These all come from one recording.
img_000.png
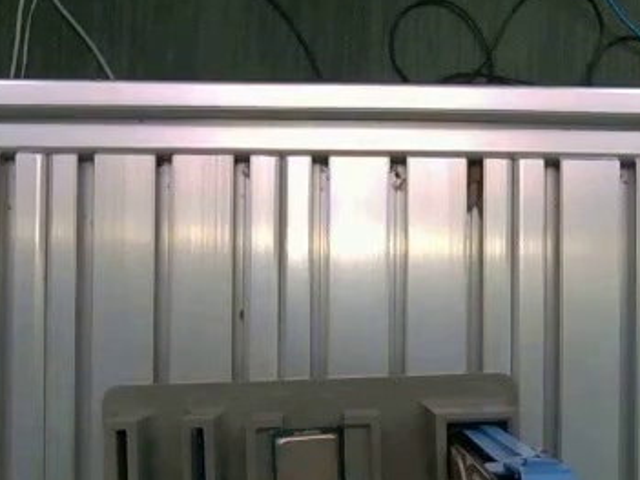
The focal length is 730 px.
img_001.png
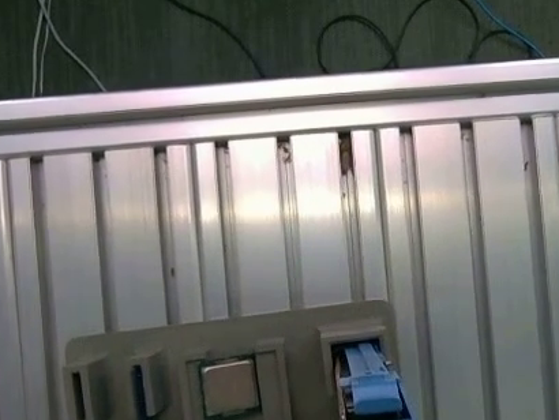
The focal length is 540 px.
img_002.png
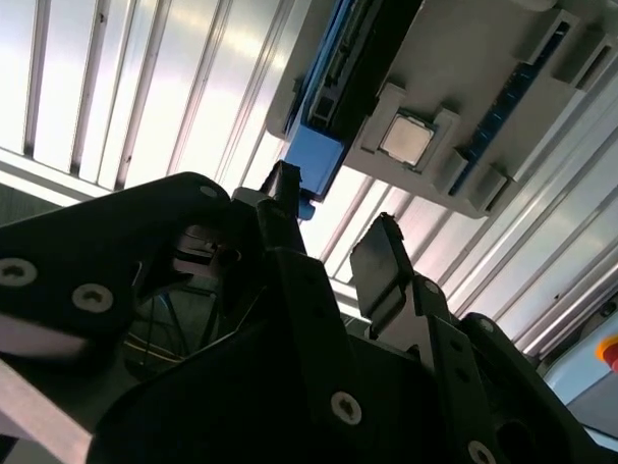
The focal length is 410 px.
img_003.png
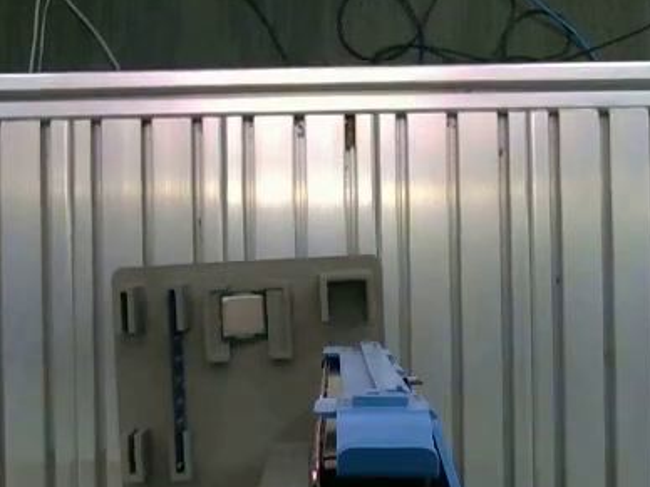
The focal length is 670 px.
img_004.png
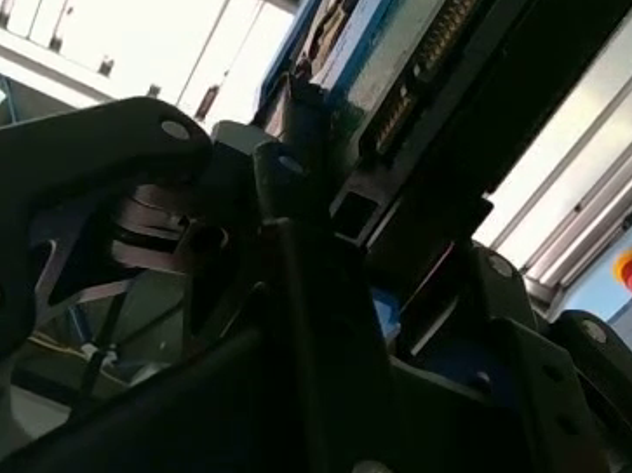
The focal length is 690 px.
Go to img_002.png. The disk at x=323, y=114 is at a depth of 17 centimetres.
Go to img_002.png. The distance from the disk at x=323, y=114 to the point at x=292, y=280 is 10 centimetres.
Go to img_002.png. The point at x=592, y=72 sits 28 centimetres from the camera.
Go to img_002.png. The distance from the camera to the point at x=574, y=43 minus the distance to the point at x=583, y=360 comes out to -12 centimetres.
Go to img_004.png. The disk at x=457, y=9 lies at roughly 11 centimetres from the camera.
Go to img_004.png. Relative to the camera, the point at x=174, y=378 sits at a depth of 8 centimetres.
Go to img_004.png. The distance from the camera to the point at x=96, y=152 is 10 centimetres.
